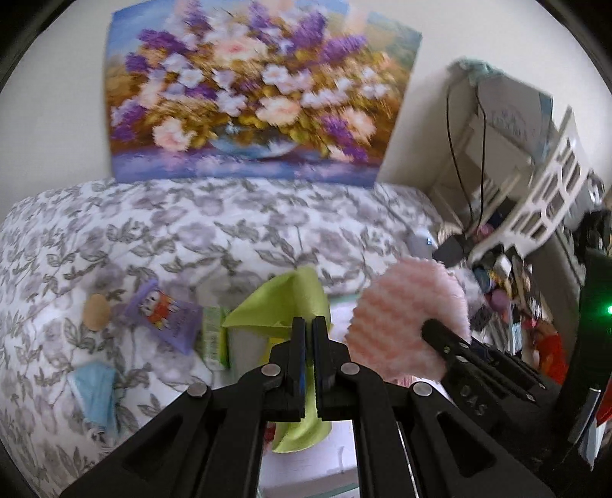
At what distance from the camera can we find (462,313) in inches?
5.88

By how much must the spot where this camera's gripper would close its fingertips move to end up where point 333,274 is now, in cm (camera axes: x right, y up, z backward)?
(4.3, 1.8, -22.3)

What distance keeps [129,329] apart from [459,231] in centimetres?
62.7

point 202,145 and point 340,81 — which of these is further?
point 202,145

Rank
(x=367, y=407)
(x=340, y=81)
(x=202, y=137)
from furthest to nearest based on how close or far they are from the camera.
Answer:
(x=202, y=137), (x=340, y=81), (x=367, y=407)

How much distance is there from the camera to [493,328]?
35.0cm

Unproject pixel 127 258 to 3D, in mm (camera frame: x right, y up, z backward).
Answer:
(-265, 7, -278)

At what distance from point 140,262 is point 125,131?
27.6 cm

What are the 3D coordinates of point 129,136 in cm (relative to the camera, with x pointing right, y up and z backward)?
(-34.3, 24.7, -31.2)

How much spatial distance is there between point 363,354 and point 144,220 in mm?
389

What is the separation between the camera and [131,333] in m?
0.23

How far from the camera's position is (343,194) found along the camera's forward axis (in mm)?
481

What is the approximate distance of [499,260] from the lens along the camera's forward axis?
15.56 inches

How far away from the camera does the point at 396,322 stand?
0.18 meters

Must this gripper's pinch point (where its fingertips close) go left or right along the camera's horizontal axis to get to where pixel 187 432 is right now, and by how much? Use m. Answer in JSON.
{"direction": "left", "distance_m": 0.033}

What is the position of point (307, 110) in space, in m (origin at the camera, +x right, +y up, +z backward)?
(0.004, 0.282, -0.367)

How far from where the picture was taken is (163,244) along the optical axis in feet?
1.01

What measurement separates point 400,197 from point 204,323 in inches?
20.48

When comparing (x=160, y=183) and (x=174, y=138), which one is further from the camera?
(x=160, y=183)

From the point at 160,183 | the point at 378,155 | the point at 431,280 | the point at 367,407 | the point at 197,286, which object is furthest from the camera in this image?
the point at 378,155

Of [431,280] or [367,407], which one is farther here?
[431,280]

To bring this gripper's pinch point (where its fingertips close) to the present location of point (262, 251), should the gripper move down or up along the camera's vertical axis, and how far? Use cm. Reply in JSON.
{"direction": "up", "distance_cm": 5.2}

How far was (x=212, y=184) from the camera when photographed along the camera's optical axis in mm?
418

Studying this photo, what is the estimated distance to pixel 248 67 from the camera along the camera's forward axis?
0.945 feet

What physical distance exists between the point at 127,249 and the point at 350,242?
371mm

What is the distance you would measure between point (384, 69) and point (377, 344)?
465mm

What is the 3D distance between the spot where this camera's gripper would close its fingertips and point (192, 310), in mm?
184
